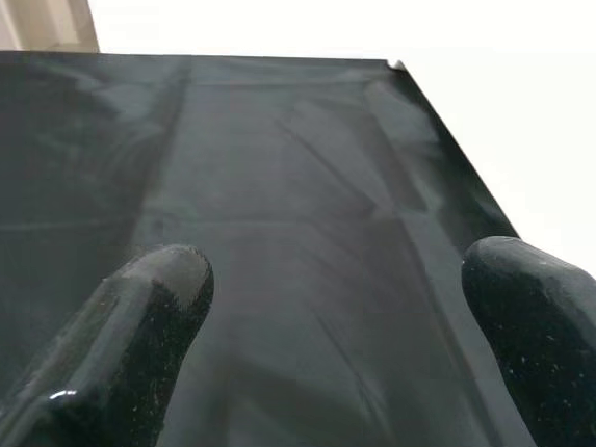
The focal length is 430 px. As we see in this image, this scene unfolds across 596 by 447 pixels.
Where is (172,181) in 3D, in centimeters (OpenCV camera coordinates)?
(-9.1, -3.1, 30.9)

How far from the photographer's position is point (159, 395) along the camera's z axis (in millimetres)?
72

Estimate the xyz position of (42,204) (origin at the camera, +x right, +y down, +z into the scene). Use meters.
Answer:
(-0.167, -0.013, 0.277)

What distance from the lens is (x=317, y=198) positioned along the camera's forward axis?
305 mm

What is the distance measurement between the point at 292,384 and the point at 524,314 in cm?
13.2

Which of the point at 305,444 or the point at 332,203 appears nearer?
the point at 305,444

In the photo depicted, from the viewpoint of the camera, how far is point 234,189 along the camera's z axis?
0.306 meters

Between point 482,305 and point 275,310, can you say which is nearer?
point 482,305

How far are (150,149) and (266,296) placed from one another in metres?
0.181

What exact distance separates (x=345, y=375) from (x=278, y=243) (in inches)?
3.75

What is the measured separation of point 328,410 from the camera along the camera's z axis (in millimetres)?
181

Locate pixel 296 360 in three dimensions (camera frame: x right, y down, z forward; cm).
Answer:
(0.0, 6.4, 19.8)

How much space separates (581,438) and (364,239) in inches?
8.25

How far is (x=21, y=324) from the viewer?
0.662 feet

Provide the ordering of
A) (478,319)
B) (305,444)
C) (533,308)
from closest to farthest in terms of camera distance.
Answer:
(533,308), (478,319), (305,444)

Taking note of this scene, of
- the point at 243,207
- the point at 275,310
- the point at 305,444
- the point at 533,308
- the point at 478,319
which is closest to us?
the point at 533,308

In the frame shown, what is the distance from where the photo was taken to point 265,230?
0.271m

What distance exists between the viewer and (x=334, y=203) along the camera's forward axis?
0.986 feet

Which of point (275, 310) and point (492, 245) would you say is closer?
point (492, 245)

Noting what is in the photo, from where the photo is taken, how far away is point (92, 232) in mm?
260

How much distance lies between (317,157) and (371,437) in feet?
0.742

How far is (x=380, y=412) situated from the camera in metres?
0.182
